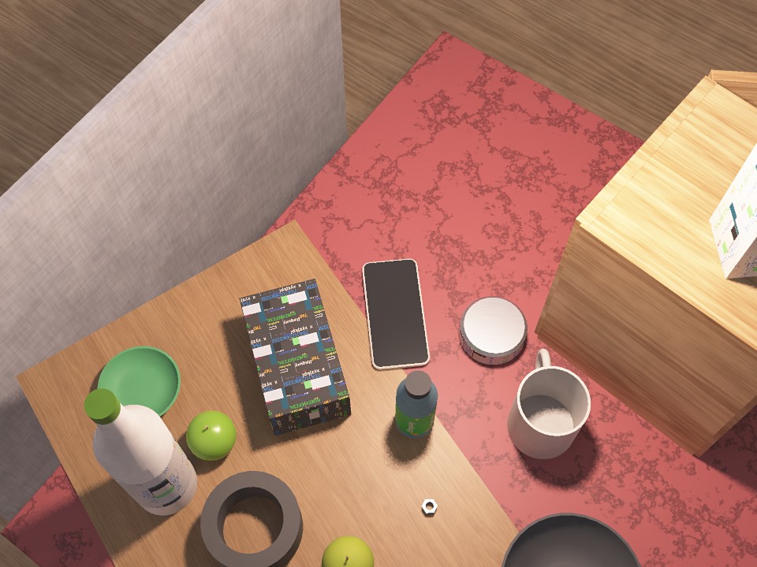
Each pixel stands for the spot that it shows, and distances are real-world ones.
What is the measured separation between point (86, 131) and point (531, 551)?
75.3 cm

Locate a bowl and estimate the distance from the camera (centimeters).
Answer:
(143, 378), 121.4 centimeters

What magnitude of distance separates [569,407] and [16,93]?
1.621 meters

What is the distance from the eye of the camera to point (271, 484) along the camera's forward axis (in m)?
1.109

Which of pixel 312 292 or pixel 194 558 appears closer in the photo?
pixel 194 558

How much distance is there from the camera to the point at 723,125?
102.9 cm

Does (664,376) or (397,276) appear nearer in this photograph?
(664,376)

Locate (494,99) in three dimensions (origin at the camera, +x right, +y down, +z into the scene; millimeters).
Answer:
(170, -271, 1410)

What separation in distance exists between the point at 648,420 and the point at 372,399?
345mm

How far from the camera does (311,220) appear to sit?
52.01 inches

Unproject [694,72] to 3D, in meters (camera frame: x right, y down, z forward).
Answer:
(0.744, -0.499, 2.252)

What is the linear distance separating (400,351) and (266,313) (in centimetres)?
17.8

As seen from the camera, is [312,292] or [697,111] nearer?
[697,111]

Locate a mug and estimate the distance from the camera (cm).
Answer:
(548, 409), 119.6 cm

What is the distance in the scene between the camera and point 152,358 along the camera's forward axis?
3.998ft

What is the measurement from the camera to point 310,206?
1331 mm

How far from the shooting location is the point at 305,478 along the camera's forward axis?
3.809 ft

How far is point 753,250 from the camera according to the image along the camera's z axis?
0.896 metres

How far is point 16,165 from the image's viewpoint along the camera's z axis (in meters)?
2.144
